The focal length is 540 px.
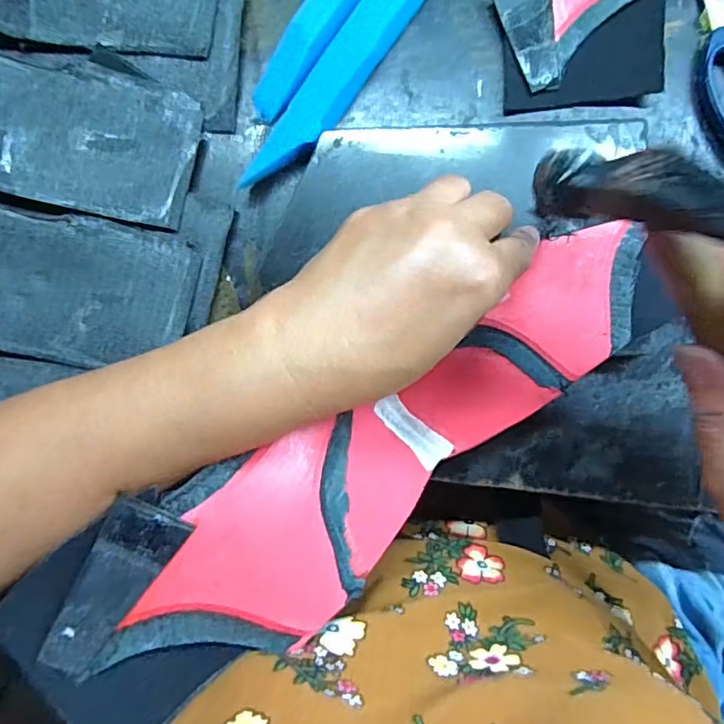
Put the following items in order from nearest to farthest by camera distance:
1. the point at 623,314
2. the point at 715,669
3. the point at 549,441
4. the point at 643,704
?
the point at 643,704 < the point at 623,314 < the point at 549,441 < the point at 715,669

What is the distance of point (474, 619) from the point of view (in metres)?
0.279

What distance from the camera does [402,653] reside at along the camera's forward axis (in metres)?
0.245

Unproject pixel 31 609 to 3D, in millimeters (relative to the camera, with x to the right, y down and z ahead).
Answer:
(-126, 94, 214)

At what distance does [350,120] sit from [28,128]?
18.8 centimetres

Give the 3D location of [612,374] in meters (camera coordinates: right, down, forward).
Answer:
(0.145, 0.006, 0.317)

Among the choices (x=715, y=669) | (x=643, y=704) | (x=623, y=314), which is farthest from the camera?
(x=715, y=669)

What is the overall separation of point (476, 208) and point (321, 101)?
0.138 meters

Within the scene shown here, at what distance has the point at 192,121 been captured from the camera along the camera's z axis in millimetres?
320

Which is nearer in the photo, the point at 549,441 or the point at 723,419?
the point at 723,419

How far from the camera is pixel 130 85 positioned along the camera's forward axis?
315mm

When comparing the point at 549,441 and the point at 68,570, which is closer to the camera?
the point at 68,570

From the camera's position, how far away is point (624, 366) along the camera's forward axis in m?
0.316

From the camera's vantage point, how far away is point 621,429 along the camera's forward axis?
1.032ft

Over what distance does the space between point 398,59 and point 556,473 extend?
0.864 ft

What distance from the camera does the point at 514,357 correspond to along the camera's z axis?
29.3 cm

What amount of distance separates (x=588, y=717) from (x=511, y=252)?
0.178m

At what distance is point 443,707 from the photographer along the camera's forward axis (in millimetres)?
213

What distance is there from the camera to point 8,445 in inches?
8.05

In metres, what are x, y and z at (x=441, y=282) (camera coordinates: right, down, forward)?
(0.031, -0.032, 0.212)

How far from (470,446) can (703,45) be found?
268 mm

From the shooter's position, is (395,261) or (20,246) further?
(20,246)

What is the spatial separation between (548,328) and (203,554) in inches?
7.91
